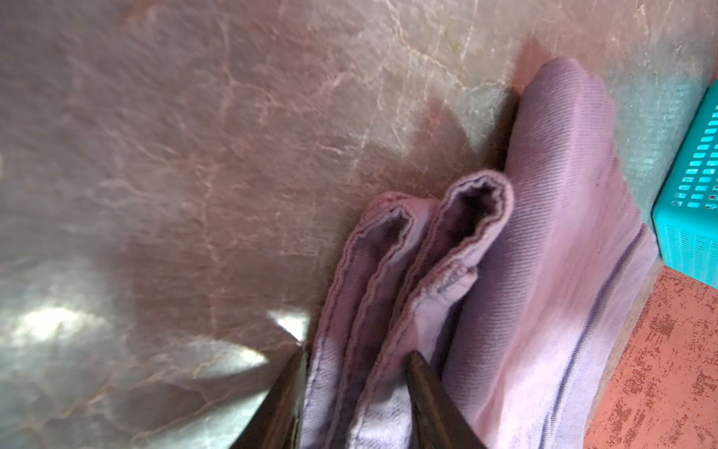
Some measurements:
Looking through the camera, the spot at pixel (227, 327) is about 3.1in away.
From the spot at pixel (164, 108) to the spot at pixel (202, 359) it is 2.6in.
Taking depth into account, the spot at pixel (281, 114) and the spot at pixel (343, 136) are 0.8in apart.
